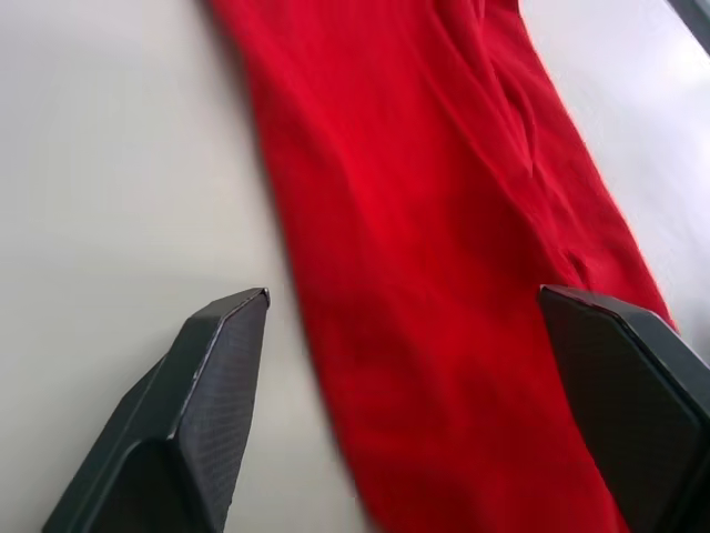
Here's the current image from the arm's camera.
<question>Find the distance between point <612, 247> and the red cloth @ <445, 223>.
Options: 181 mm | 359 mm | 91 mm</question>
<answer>91 mm</answer>
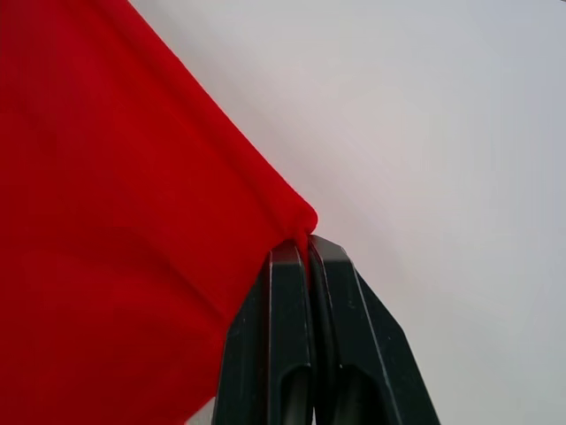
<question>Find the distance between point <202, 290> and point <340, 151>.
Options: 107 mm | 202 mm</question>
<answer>107 mm</answer>
